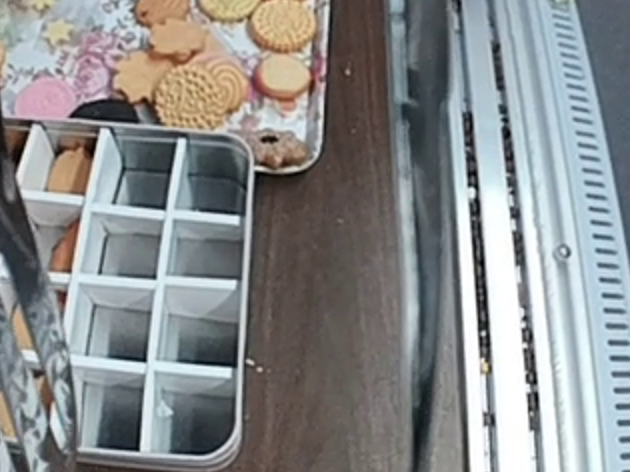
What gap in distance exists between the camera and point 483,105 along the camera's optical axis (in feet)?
1.581

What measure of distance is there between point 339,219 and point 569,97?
21.8cm

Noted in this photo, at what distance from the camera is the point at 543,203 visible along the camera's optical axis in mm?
449

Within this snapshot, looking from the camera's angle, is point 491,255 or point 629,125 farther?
point 629,125

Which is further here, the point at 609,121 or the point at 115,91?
the point at 609,121

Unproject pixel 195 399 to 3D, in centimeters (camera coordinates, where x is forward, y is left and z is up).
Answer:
(34.8, 6.4, -8.6)

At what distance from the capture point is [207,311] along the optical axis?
1.191ft

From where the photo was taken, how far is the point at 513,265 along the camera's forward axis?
16.89 inches

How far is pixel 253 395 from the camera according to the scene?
376 millimetres

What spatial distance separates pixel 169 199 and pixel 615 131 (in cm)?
34.2

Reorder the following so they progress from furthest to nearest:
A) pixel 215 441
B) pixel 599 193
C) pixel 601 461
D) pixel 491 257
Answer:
pixel 599 193, pixel 491 257, pixel 601 461, pixel 215 441

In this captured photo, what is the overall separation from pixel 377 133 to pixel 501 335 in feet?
0.529

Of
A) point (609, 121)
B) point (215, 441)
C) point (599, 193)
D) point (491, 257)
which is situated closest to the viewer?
point (215, 441)

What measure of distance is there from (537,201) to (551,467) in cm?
18.3

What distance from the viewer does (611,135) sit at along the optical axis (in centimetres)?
48.3

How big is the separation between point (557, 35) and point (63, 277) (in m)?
0.426

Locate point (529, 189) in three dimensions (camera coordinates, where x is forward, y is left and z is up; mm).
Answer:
(455, -150, 32)

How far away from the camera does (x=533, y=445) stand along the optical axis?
0.384 metres

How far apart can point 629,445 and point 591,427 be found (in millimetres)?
30

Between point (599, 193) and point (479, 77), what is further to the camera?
point (479, 77)

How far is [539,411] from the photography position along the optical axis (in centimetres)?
39.1

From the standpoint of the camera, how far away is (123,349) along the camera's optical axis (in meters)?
0.371

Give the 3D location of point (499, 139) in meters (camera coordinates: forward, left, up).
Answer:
(0.471, -0.133, 0.070)
